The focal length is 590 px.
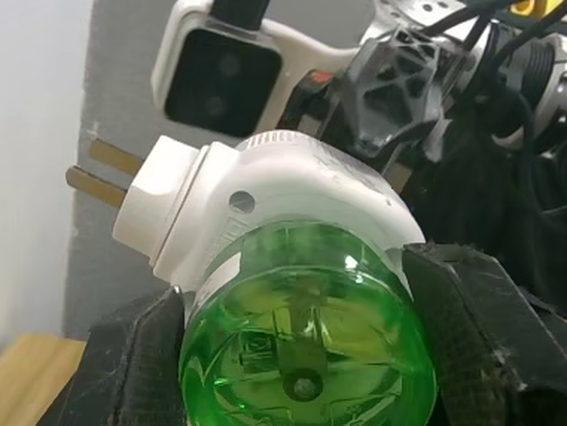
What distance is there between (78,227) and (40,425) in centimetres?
67.3

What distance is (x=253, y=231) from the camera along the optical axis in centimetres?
11.1

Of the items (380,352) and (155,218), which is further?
(155,218)

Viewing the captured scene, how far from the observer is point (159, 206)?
13.2 cm

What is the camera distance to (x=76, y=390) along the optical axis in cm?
6.9

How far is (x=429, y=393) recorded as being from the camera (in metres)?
0.092

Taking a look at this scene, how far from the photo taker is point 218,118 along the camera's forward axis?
24.1 centimetres

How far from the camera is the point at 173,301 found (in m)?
0.104

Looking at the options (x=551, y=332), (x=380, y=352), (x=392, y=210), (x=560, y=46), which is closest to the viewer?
(x=551, y=332)

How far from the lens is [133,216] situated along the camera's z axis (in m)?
0.134

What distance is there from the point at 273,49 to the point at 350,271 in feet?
0.489

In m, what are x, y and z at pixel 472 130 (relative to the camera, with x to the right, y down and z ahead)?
(0.099, -0.043, 0.319)

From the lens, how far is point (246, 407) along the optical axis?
0.093 meters

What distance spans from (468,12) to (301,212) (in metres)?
0.183

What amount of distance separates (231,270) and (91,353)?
0.030 meters

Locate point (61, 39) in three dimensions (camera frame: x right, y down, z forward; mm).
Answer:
(-211, -164, 560)

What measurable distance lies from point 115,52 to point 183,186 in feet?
1.875

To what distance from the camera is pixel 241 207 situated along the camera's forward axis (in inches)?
4.81

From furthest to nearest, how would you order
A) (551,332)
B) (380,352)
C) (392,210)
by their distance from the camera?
(392,210)
(380,352)
(551,332)

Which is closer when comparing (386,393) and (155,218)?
(386,393)

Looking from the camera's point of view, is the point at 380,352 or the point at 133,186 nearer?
the point at 380,352

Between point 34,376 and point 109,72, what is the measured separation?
360 mm

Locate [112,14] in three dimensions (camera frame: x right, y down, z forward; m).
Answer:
(-0.185, -0.213, 0.639)
